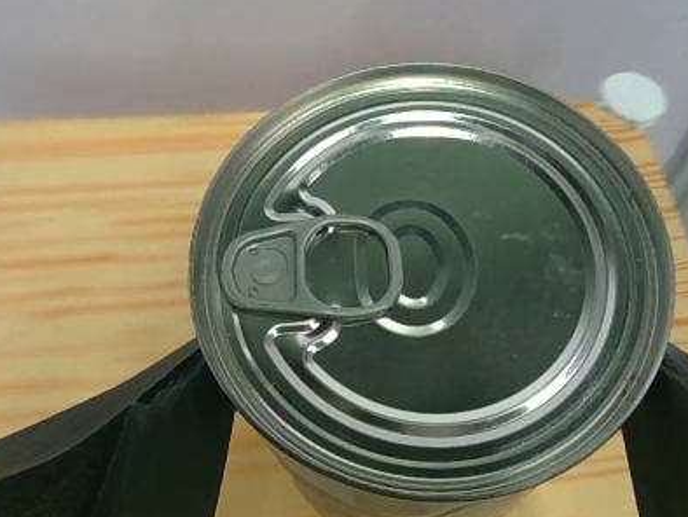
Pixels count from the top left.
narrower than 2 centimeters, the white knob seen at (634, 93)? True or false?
false
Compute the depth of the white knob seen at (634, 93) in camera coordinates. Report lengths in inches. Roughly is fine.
15 inches
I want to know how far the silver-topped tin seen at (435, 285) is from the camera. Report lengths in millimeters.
111 millimeters
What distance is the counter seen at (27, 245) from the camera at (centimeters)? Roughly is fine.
30 centimeters
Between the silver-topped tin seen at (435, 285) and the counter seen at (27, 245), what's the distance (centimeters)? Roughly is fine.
26 centimeters
